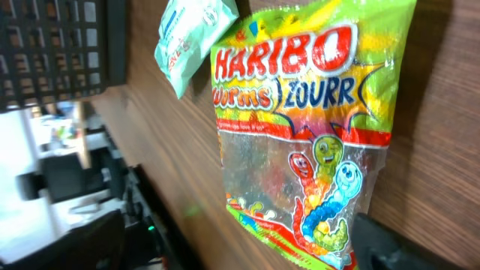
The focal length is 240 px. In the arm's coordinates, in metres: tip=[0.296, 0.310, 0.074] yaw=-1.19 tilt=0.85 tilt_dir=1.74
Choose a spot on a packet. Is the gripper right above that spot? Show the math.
Packet: at (307, 60)
Where the gripper would land: (321, 177)
Offset right in the image ~ -0.011 m
Offset up in the image ~ 0.061 m
Image right, in the arm's axes = (cos(yaw), sin(yaw)) = (cos(-1.19), sin(-1.19)) = (0.372, -0.928)
Image up, in the arm's axes = (-sin(yaw), cos(yaw)) = (0.928, 0.372)
Move = offset right * image right + offset up * image up = -0.011 * (0.372, -0.928) + 0.061 * (0.928, 0.372) = (0.053, 0.033) m
Target = tip + move = (0.296, 0.310) + (0.053, 0.033) = (0.349, 0.343) m
Distance to move = sqrt(0.053**2 + 0.033**2) = 0.062 m
Lined up (within 0.02 m)? 0.062 >= 0.02, so no
